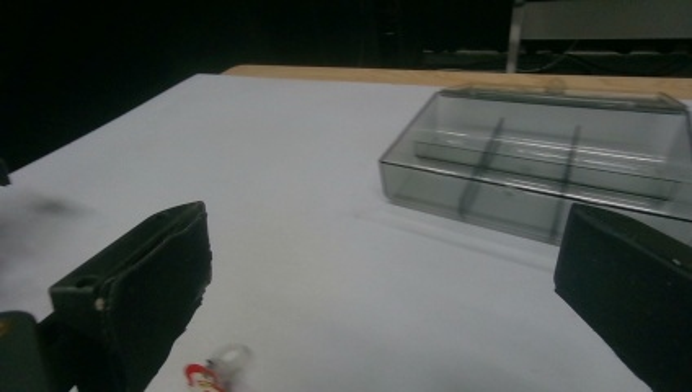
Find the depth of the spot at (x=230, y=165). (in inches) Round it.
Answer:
15 inches
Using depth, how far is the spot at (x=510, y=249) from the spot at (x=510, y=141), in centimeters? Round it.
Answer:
12 centimeters
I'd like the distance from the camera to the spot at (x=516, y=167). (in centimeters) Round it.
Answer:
29 centimeters
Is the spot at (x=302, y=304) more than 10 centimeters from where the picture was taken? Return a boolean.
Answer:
true
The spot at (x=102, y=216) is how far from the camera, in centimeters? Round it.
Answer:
35 centimeters
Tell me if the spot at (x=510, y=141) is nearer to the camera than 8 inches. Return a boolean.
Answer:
false
